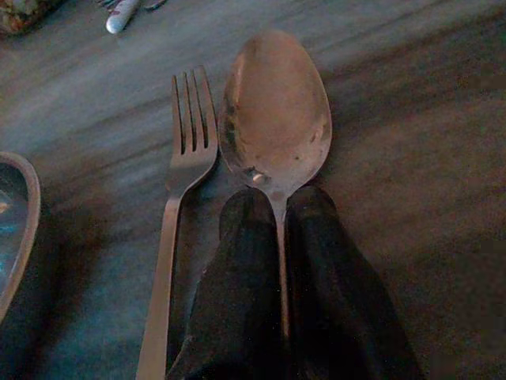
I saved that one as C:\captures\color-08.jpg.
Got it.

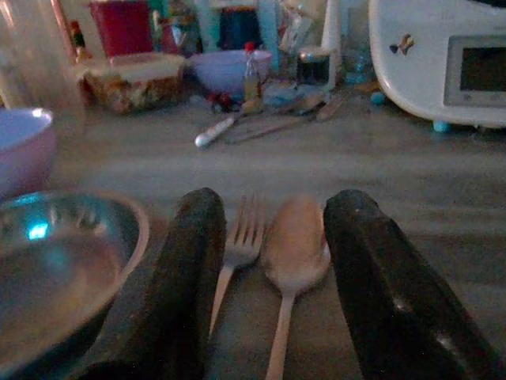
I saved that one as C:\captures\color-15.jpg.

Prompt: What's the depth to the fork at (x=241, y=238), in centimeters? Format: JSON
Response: {"value_cm": 20.9}

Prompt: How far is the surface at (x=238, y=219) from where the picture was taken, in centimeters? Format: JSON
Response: {"value_cm": 22.9}

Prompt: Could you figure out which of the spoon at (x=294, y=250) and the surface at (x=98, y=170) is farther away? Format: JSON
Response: {"value": "surface at (x=98, y=170)"}

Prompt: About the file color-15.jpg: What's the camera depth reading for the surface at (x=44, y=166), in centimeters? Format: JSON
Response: {"value_cm": 24.2}

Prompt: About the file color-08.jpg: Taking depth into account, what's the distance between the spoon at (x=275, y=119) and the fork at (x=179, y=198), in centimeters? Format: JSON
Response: {"value_cm": 4.8}

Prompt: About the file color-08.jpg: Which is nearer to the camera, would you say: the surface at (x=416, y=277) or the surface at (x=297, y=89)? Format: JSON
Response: {"value": "surface at (x=416, y=277)"}

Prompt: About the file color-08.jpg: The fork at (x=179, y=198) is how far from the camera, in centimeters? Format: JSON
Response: {"value_cm": 12.0}

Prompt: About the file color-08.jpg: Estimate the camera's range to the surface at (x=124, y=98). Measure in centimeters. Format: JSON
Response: {"value_cm": 19.3}

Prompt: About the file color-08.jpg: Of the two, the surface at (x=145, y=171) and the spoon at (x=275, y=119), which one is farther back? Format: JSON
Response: {"value": "surface at (x=145, y=171)"}

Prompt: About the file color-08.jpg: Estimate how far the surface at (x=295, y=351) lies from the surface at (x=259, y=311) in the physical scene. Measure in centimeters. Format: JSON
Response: {"value_cm": 2.3}

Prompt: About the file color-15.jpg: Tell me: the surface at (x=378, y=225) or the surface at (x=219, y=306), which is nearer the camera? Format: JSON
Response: {"value": "surface at (x=378, y=225)"}

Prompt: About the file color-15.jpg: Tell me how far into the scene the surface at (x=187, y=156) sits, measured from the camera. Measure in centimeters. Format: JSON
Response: {"value_cm": 34.3}

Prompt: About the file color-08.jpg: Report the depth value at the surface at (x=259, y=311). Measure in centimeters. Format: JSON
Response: {"value_cm": 5.8}

